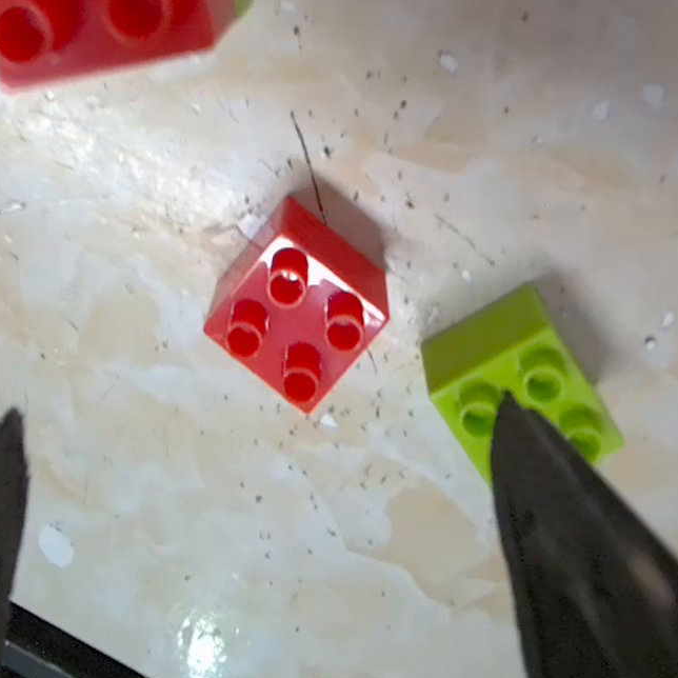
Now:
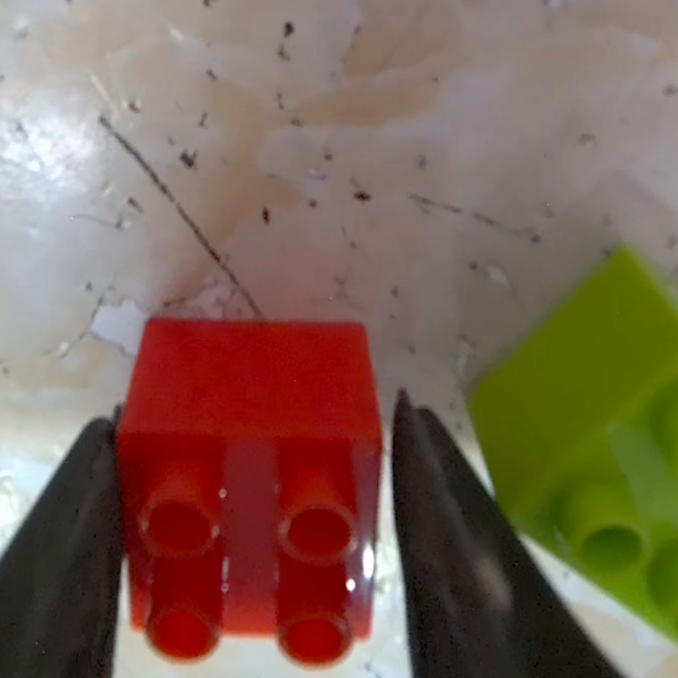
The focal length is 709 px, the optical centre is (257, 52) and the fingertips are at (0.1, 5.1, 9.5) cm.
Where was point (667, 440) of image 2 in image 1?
[520, 374]
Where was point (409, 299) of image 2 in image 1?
[415, 271]
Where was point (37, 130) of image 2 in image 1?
[255, 107]
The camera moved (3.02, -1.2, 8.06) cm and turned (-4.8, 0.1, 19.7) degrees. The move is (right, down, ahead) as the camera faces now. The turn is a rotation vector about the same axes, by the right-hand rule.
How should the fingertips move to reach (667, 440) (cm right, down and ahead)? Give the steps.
In image 1: (520, 374)
Lens distortion: small
Without the rotation = (520, 374) rotated by (4.8, -0.1, -19.7) degrees = (592, 203)
Disparity in y = 203 − 440 = -237 px
Pixels from centre = 203 − 52 = 151 px
Depth = (focal length × move down − pixels from centre × move ahead) ÷ disparity = (709 × (-1.2) − 151 × 8.06) ÷ (-237) = (-850.8 − 1217.06) ÷ (-237) = -2067.86 ÷ (-237) = 8.7 cm
Right of the camera ≈ 5.1 cm
Down from the camera ≈ 4.5 cm
From the fingertips = (right, down, depth) − fingertips = (5.1, 4.5, 8.7) − (0.1, 5.1, 9.5) = (5.0, -0.6, -0.8) cm
If I closed now, would that point be between the fingertips? no
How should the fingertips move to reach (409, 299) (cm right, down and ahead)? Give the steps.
In image 1: (415, 271)
Lens distortion: small
Without the rotation = (415, 271) rotated by (4.8, -0.1, -19.7) degrees = (464, 144)
Disparity in y = 144 − 299 = -155 px
Pixels from centre = 144 − 52 = 92 px
Depth = (focal length × move down − pixels from centre × move ahead) ÷ disparity = (709 × (-1.2) − 92 × 8.06) ÷ (-155) = (-850.8 − 741.52) ÷ (-155) = -1592.32 ÷ (-155) = 10.3 cm
Right of the camera ≈ 2.2 cm
Down from the camera ≈ 3.4 cm
From the fingertips = (right, down, depth) − fingertips = (2.2, 3.4, 10.3) − (0.1, 5.1, 9.5) = (2.1, -1.7, 0.8) cm
If I closed now, would that point be between the fingertips? maybe
